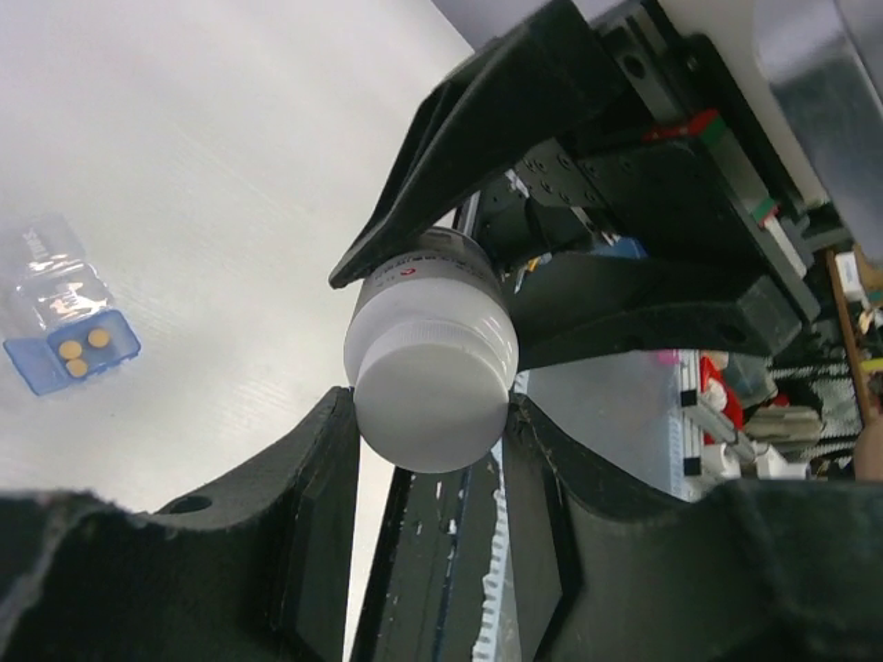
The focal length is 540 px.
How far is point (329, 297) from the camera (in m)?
0.426
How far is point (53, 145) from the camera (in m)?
0.312
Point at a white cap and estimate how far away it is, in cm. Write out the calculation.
Pixel: (432, 393)
Endpoints: (355, 396), (508, 396)
Size in pixels = 508 − 355 = 153 px
True size ≈ 3.7 cm
Depth = focal length × true size / size in pixels = 540 × 3.7 / 153 = 13.1 cm
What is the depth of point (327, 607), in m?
0.089
